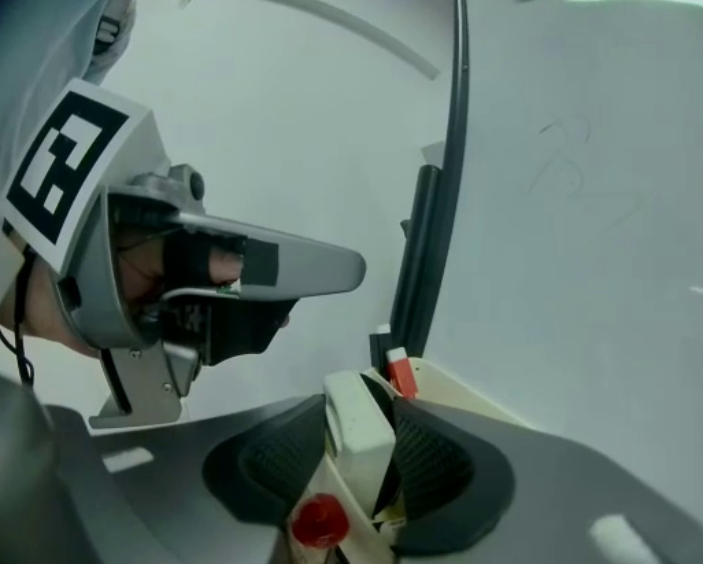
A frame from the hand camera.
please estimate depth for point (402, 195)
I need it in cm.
87.4 centimeters
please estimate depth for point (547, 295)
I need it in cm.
8.8 centimeters
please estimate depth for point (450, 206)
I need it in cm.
15.1 centimeters
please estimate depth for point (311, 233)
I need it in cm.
74.4 centimeters
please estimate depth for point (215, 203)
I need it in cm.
59.7 centimeters
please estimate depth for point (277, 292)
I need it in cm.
9.2 centimeters
